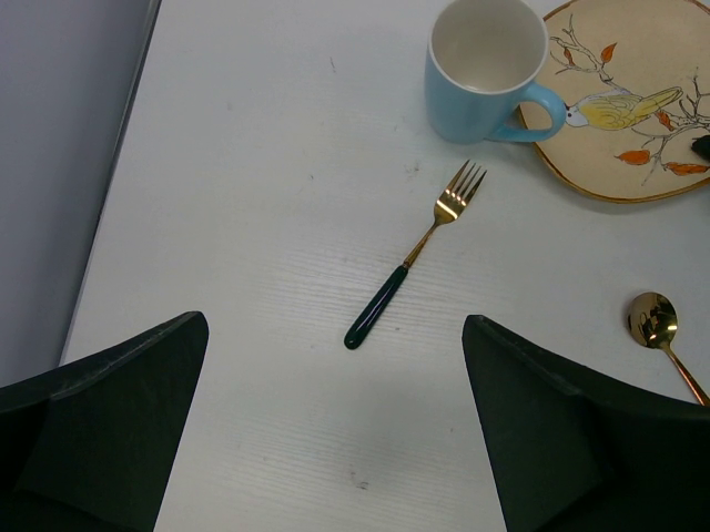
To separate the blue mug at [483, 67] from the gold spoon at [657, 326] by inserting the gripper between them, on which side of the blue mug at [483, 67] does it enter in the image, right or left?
right

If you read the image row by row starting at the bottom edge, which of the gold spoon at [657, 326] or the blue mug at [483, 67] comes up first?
the gold spoon

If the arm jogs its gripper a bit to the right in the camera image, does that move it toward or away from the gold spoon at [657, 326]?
toward

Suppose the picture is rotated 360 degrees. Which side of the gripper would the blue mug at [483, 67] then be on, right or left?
right

